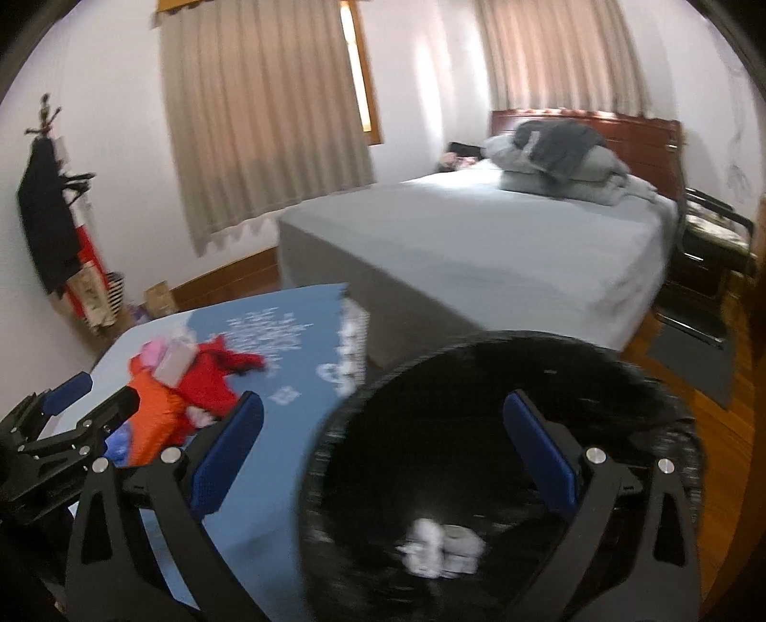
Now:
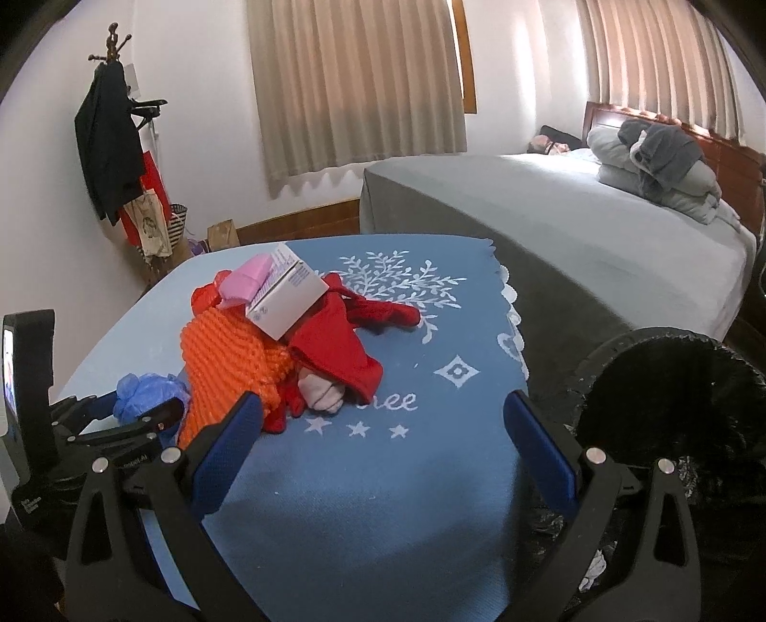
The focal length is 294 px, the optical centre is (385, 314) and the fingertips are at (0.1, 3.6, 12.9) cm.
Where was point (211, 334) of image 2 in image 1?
[141, 388]
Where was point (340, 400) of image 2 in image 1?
[210, 420]
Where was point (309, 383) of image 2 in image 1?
[189, 412]
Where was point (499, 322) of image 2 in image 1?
[328, 355]
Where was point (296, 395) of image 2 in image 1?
[189, 421]
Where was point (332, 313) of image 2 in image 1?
[202, 367]
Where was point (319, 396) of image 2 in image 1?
[197, 419]
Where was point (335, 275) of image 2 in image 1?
[221, 336]
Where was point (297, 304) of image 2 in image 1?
[179, 366]
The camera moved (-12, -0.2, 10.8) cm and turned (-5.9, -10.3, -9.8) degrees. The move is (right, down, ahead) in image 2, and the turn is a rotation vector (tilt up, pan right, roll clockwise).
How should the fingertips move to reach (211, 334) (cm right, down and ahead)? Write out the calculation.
In image 1: (141, 388)
Lens distortion: too large to triangulate
Depth ≈ 22.2 cm
Right of the camera ≈ -15.0 cm
Down from the camera ≈ 1.8 cm
Offset = (right, down, depth) - fingertips = (-15.0, 1.8, 22.2) - (0.1, 3.6, 12.9) = (-15.1, -1.8, 9.3) cm
Would the fingertips close on that exact spot? no
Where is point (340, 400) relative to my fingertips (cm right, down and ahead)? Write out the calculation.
In image 1: (210, 420)
Lens distortion: too large to triangulate
Depth ≈ 19.2 cm
Right of the camera ≈ -3.0 cm
Down from the camera ≈ 5.8 cm
Offset = (right, down, depth) - fingertips = (-3.0, 5.8, 19.2) - (0.1, 3.6, 12.9) = (-3.1, 2.2, 6.3) cm
Would the fingertips close on that exact spot? no
